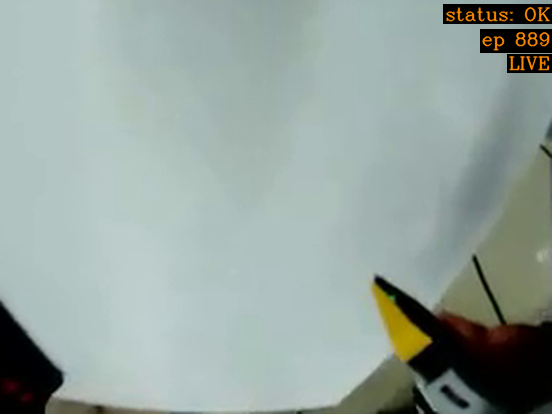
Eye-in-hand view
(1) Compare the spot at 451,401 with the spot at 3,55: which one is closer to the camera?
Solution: The spot at 3,55.
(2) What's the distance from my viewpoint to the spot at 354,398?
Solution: 272.9 centimetres.
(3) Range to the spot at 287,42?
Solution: 17.2 centimetres.
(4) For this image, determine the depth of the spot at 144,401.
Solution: 44.1 centimetres.
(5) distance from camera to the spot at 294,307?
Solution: 32.0 centimetres.
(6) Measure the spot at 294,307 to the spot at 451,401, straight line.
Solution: 15.9 centimetres.
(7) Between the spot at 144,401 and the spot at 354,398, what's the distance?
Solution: 270.5 centimetres.
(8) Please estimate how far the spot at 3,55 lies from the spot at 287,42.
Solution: 14.0 centimetres.
